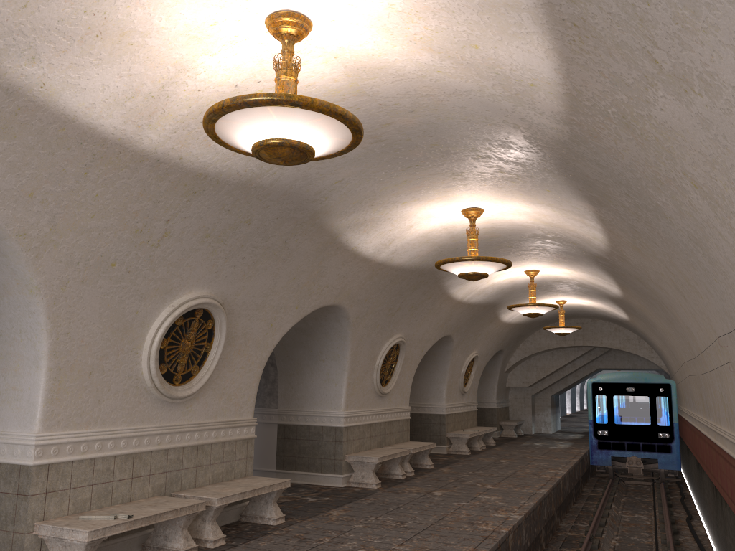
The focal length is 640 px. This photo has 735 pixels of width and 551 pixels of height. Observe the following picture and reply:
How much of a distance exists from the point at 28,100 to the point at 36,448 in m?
2.93

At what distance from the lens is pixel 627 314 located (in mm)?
15798

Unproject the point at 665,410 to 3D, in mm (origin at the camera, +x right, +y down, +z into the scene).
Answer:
(7543, 3430, 16138)

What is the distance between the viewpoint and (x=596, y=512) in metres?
12.9

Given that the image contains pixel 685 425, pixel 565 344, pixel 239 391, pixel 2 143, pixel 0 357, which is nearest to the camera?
pixel 2 143

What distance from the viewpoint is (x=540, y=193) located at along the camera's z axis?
23.5 ft

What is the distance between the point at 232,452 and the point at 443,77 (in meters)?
5.33

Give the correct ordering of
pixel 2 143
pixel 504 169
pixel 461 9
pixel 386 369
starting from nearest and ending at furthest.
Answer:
pixel 461 9 → pixel 2 143 → pixel 504 169 → pixel 386 369

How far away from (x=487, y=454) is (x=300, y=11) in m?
13.9

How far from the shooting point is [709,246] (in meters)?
4.30

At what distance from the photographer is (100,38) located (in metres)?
3.98

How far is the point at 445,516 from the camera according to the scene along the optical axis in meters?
8.31

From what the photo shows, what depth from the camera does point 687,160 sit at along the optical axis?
3.42m

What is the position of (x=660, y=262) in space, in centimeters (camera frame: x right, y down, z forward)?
(305, -14, 662)

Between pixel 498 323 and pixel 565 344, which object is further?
pixel 565 344

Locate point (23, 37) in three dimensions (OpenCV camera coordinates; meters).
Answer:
(-2.04, -1.41, 3.76)

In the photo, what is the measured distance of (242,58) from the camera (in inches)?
178

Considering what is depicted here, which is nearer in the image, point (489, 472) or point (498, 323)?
point (489, 472)

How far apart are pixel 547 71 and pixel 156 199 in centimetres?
346

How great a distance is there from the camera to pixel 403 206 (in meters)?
8.04

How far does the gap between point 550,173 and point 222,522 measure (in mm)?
5468

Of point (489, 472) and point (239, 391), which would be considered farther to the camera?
point (489, 472)

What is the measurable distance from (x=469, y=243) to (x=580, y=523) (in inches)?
303
